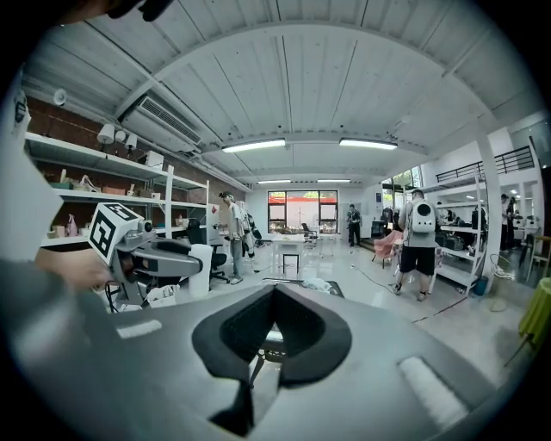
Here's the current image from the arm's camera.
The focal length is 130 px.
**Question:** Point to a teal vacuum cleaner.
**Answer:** No teal vacuum cleaner in view, so I can't say.

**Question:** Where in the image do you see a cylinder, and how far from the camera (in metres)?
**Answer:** (200, 286), 0.18 metres

